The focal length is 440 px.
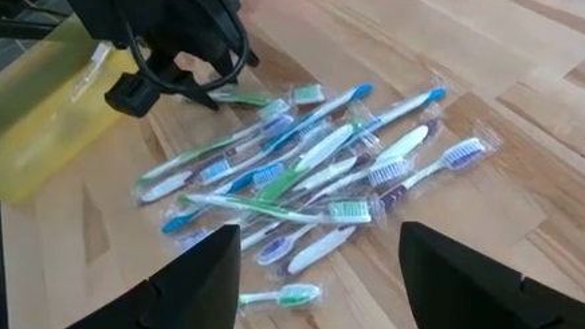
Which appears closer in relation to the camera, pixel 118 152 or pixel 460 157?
pixel 460 157

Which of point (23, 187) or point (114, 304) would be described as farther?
point (23, 187)

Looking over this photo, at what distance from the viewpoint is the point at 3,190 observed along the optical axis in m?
0.52

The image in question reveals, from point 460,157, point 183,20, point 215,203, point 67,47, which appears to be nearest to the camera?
point 460,157

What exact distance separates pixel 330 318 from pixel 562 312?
0.865ft

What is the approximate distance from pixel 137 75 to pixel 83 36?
29.5 centimetres

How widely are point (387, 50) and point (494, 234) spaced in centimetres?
21.1

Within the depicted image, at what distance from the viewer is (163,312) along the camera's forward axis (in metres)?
0.06

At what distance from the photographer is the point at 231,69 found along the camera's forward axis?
405 mm

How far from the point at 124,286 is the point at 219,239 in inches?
13.81

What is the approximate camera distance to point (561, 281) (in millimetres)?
269

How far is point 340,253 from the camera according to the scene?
0.34 metres

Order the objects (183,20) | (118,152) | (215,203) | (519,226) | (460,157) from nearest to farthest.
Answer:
(519,226) < (460,157) < (183,20) < (215,203) < (118,152)

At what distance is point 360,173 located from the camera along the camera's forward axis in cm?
35.3

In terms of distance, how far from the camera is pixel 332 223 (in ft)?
1.11

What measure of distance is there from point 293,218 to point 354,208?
0.06 m

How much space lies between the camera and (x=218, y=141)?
0.45 meters

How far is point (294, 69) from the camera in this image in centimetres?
46.7

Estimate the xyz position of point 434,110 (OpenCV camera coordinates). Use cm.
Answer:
(12.0, -4.6, 37.0)

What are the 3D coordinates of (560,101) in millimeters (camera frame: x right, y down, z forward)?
(203, -48, 330)

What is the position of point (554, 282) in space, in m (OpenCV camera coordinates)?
(0.162, 0.073, 0.270)

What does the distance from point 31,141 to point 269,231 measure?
337 mm

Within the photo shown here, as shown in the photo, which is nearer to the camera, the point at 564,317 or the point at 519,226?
the point at 564,317
